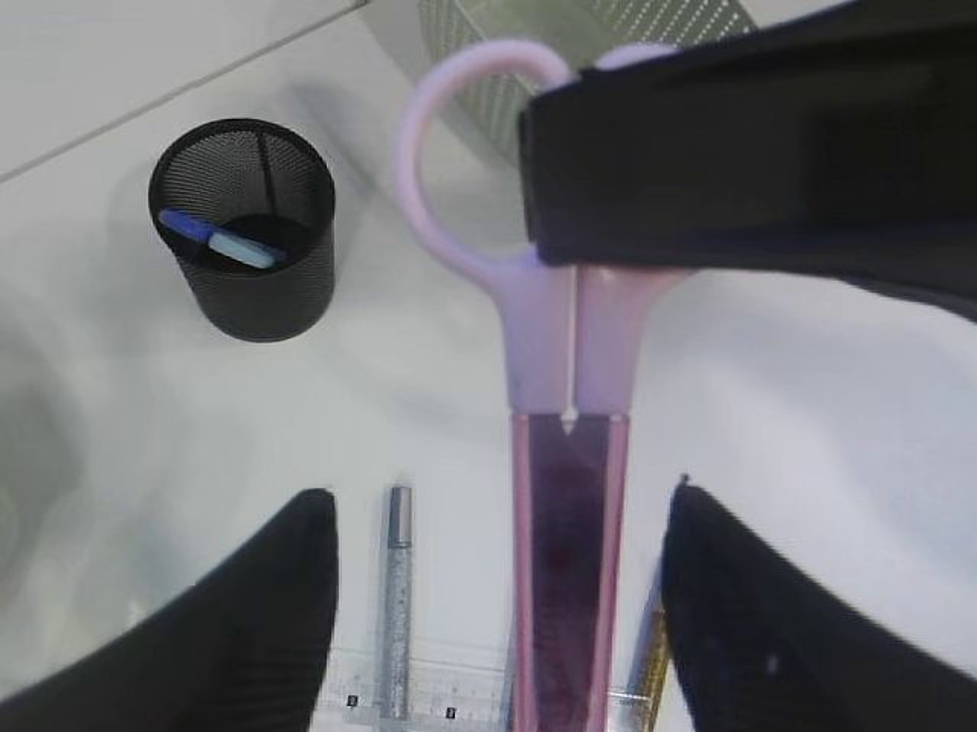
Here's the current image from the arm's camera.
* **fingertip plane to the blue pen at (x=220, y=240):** 23 centimetres
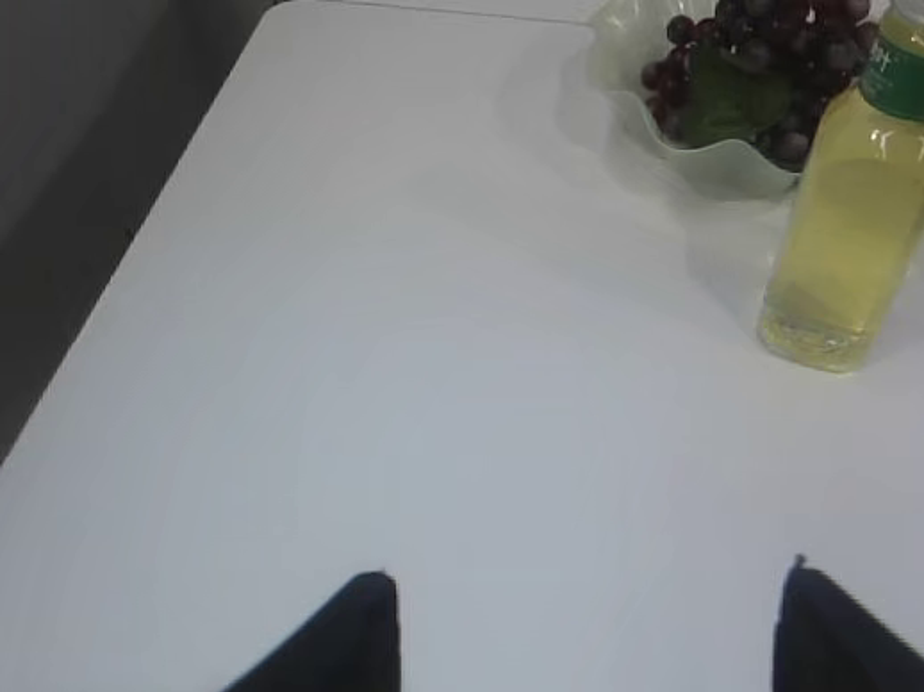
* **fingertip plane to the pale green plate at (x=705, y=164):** 44 centimetres
